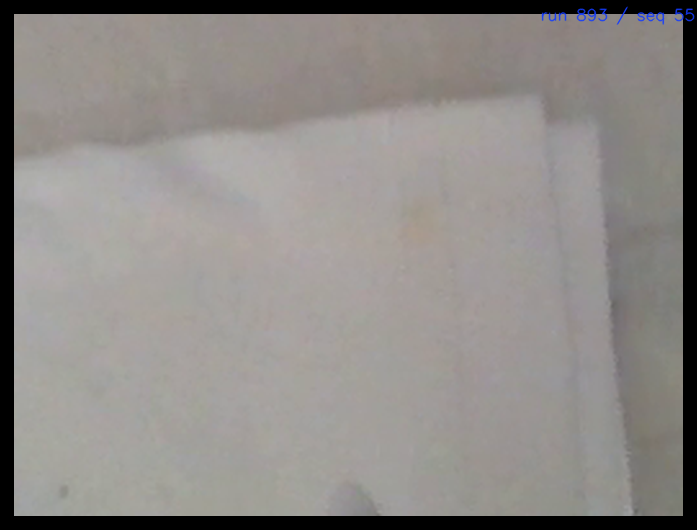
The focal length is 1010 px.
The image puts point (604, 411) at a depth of 15.0 centimeters.
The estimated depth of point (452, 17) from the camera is 14.6 centimeters.
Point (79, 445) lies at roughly 15.8 centimeters from the camera.
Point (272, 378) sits 15.4 centimeters from the camera.
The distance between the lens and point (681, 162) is 14.5 centimeters.
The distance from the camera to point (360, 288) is 15.1 centimeters.
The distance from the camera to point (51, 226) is 15.5 centimeters.
